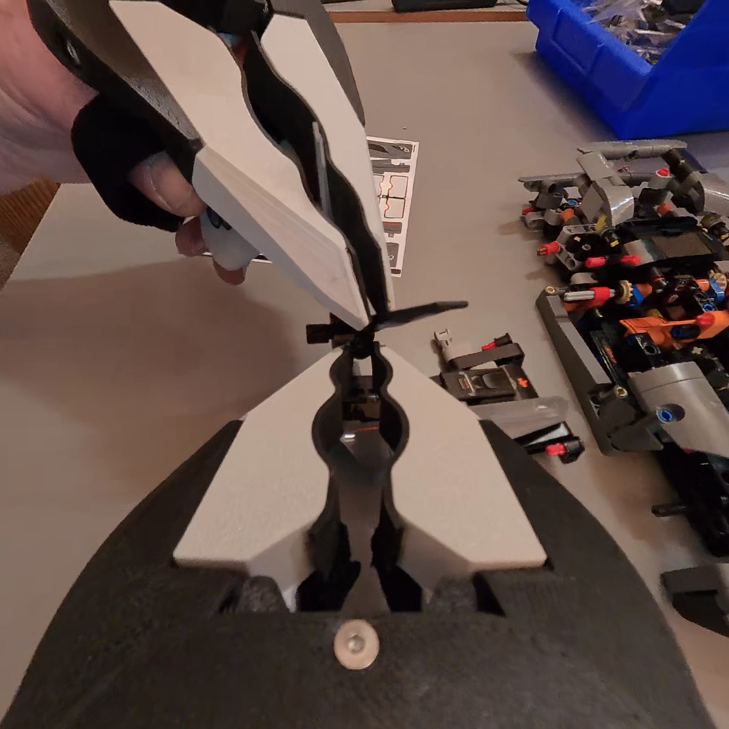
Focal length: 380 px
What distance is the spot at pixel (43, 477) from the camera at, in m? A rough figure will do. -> approx. 0.17 meters
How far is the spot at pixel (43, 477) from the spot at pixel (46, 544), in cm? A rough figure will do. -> approx. 3 centimeters
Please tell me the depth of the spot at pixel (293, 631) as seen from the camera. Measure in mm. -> approx. 49 millimeters
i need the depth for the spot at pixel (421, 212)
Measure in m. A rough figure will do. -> approx. 0.28 meters
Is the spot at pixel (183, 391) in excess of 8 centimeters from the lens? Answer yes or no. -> yes
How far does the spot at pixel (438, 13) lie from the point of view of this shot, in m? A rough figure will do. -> approx. 0.47 meters
